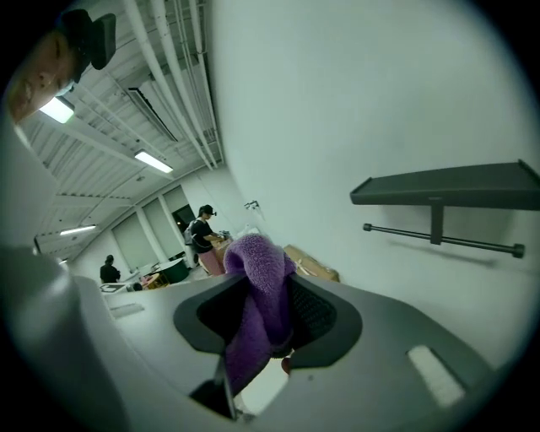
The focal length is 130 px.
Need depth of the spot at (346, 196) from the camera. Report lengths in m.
The spot at (346, 196) is at a depth of 0.343 m.
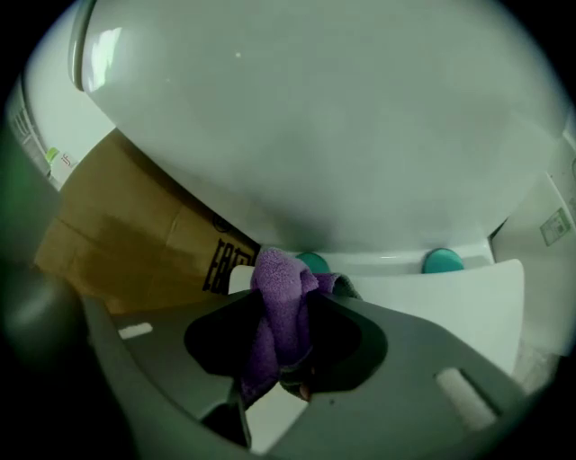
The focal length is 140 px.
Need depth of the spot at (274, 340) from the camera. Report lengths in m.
The spot at (274, 340) is at a depth of 0.078 m.
